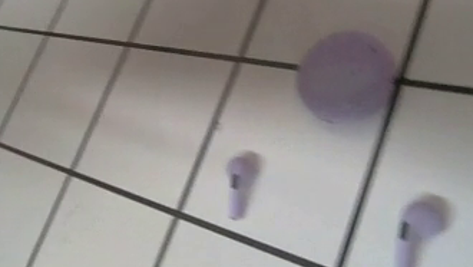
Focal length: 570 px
Sweeping sideways from the photo's centre, which direction gets you to the edge without ever passing the lilac case near (346, 75), left or right?
Answer:
left
To spot the lilac case near (346, 75) near the beginning of an edge-to-edge sweep of the photo, should the sweep begin at the right or left edge?
Answer:
right
